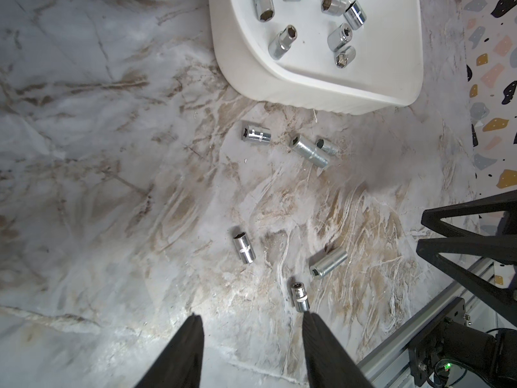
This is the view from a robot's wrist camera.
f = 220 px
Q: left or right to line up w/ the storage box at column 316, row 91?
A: Right!
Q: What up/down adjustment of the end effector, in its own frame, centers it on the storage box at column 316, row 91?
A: You'd move 8.3cm up.
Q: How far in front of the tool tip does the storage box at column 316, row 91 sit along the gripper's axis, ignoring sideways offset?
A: Something like 13.2cm.
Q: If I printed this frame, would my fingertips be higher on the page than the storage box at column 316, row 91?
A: No.
